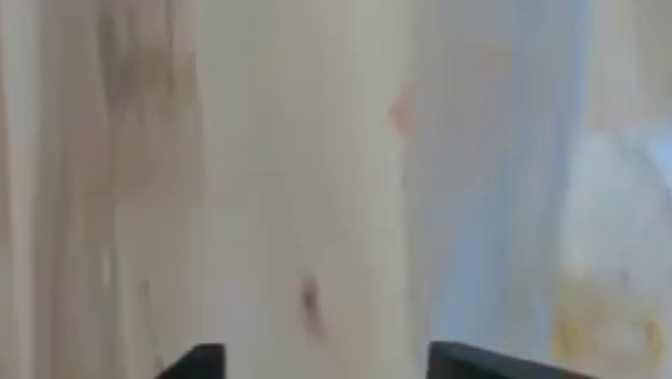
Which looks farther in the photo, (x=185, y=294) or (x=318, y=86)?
(x=318, y=86)

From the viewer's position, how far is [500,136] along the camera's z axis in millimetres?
383

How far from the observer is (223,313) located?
33.2 cm

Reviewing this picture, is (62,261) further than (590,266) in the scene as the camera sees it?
No

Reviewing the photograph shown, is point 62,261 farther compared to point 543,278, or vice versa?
point 543,278

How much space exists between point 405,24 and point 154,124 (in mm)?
133

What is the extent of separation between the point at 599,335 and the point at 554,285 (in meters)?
0.031

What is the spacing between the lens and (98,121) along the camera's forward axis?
34.2 cm

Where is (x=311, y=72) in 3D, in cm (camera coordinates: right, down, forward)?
(-1.3, -5.5, 37.0)

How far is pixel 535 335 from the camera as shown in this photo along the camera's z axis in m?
0.361

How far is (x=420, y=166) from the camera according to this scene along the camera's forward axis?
37.0cm

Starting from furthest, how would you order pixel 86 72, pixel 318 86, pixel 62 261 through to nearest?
pixel 318 86 > pixel 86 72 > pixel 62 261

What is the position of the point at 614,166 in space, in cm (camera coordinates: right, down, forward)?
(13.4, -1.0, 39.2)

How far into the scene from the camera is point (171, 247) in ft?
1.098

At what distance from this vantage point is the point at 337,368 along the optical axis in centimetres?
33.7

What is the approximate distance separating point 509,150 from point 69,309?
0.219 m

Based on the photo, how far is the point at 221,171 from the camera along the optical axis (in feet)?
1.142

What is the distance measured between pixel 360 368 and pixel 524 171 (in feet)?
0.409

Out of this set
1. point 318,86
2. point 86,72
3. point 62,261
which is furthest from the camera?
point 318,86

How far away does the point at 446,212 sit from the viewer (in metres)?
0.367

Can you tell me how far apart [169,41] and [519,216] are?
0.605 ft

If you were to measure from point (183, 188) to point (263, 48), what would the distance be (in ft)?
0.258

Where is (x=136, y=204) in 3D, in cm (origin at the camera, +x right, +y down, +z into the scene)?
(-9.0, 0.7, 33.6)
